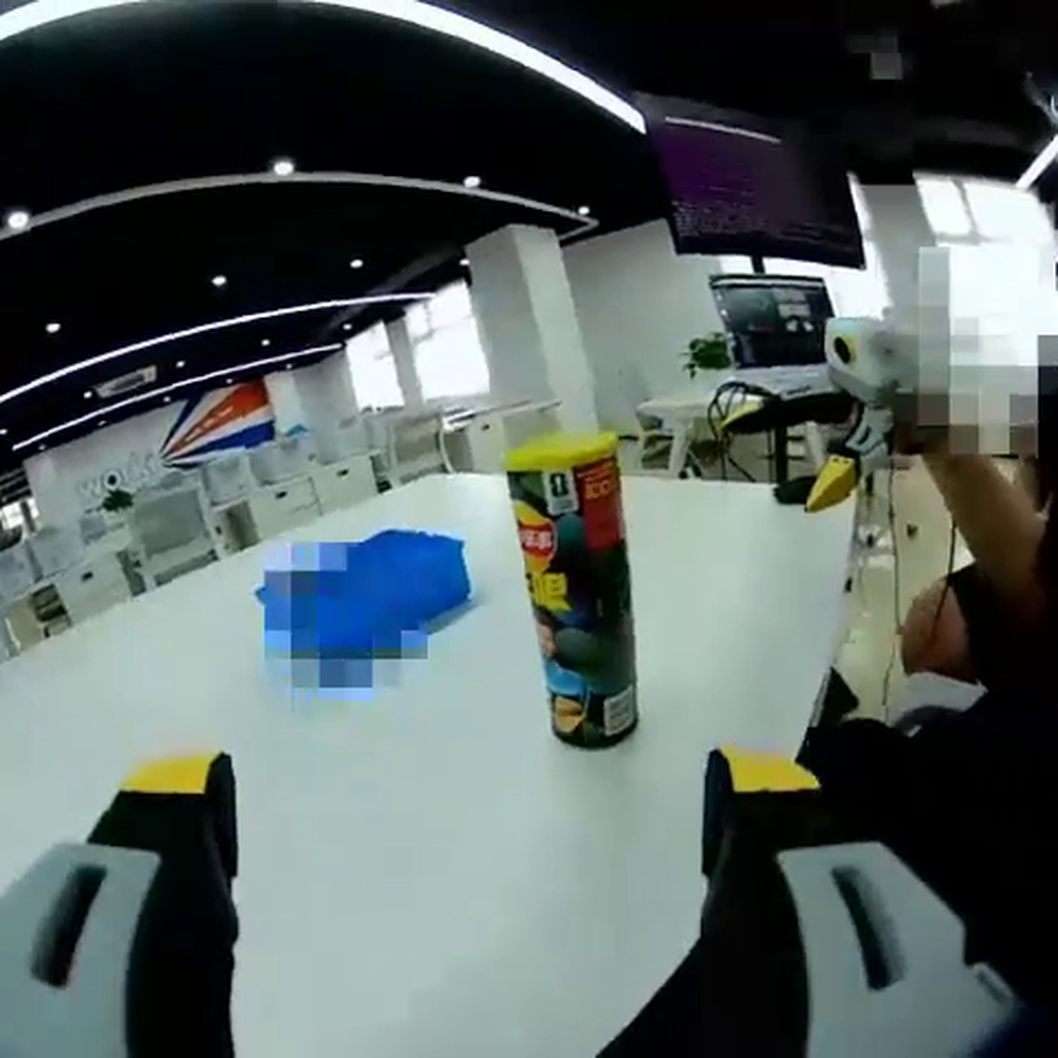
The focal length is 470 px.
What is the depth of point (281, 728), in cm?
39.0
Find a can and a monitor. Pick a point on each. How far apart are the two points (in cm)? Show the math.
Can: at (565, 474), depth: about 24.1 cm
Monitor: at (774, 318), depth: about 78.9 cm
Offset in the image plane: about 77.5 cm
Depth offset = 78.9 - 24.1 = 54.8 cm
Total distance = sqrt(offset in the image plane^2 + depth offset^2) = sqrt(77.5^2 + 54.8^2) = 94.9 cm
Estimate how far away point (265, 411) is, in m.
6.14
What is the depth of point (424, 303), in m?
5.47
